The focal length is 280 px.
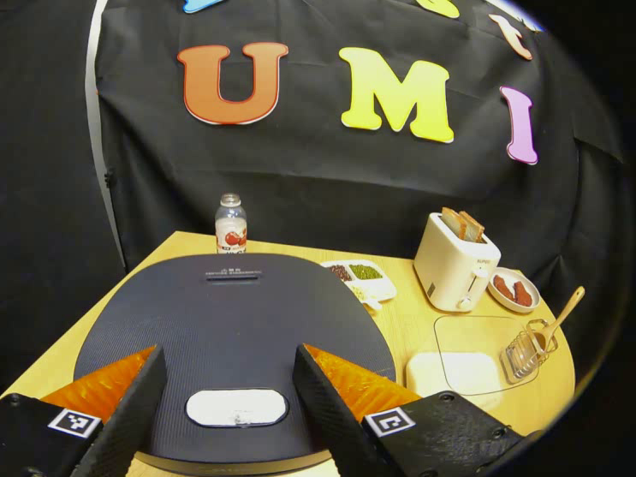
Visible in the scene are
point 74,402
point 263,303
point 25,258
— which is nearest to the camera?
point 74,402

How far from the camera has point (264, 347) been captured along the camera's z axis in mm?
163

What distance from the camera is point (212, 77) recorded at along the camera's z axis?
55.2 centimetres

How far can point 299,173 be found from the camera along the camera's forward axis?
0.67 m

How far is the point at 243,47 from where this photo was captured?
20.75 inches

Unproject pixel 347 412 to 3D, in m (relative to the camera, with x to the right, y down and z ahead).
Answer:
(0.017, 0.073, 0.085)

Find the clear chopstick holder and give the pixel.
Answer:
[520,356]

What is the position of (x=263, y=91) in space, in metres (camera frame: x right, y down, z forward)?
(-0.109, -0.417, 0.583)

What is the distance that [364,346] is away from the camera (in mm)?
175

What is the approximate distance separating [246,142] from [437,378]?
0.68 m

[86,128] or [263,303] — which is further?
[86,128]

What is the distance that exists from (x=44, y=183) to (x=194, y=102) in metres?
0.48

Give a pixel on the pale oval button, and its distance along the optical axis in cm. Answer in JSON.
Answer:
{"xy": [236, 407], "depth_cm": 11.7}

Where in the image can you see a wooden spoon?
[564,315]

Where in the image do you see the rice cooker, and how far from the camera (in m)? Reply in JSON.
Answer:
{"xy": [223, 315], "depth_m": 0.184}

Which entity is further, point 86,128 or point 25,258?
point 86,128

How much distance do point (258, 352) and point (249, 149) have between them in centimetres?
60.0

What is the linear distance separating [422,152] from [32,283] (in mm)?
1146

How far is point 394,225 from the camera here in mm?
745

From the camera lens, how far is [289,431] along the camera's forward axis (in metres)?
0.11

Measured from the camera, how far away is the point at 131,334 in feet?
0.47
